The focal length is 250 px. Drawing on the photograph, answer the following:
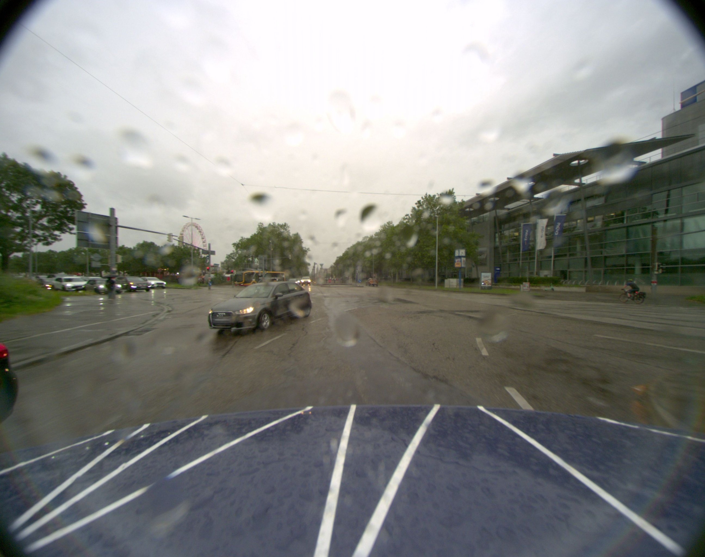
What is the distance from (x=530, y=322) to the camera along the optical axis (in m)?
8.52

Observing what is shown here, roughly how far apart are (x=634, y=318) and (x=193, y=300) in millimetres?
23739

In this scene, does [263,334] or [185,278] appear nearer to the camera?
[263,334]

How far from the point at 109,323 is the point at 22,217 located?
1188 inches

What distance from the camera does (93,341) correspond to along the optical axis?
683 centimetres

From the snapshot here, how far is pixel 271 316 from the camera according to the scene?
24.4ft

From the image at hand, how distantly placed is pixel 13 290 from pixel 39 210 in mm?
30829

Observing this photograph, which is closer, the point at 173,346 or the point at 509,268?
the point at 173,346

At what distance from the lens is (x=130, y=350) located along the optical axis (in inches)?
237

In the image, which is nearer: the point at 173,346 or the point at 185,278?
the point at 173,346

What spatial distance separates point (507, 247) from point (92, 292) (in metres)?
70.4

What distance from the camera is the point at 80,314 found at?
10850mm

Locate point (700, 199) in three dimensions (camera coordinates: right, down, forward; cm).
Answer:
(3973, -933, 2835)

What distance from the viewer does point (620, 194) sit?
35.6 m

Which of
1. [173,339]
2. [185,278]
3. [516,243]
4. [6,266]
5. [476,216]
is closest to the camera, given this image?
[173,339]

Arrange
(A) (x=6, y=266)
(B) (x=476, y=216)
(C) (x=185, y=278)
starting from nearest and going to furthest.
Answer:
1. (A) (x=6, y=266)
2. (C) (x=185, y=278)
3. (B) (x=476, y=216)

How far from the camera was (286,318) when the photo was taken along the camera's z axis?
807 centimetres

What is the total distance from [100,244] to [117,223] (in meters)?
1.86

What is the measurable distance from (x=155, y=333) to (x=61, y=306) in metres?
10.1

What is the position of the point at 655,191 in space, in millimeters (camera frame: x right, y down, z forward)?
(39115, -11584, 32128)

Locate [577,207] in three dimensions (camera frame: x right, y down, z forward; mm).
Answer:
(37708, -12343, 41679)

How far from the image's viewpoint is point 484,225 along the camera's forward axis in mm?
61249

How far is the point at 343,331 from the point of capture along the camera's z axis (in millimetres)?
7499
